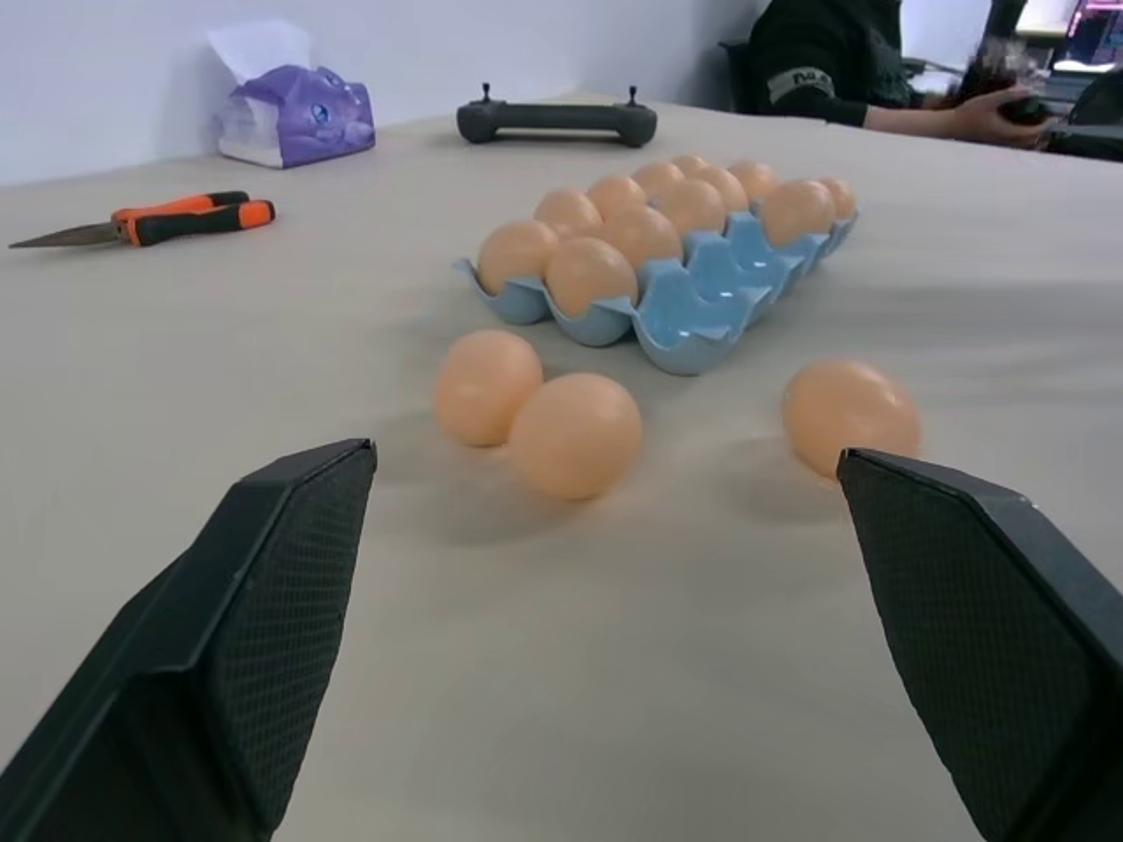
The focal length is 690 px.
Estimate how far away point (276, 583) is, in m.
0.07
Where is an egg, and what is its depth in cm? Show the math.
Position in the image: (586, 272)
Endpoints: (546, 286), (629, 264)
Apparent size = sqrt((629 - 546)^2 + (286 - 264)^2) = 86 px
Physical size ≈ 3.8 cm
Depth = focal length * physical size / apparent size = 690 * 3.8 / 86 = 30.5 cm
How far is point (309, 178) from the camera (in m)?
0.61
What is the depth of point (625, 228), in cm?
33.7
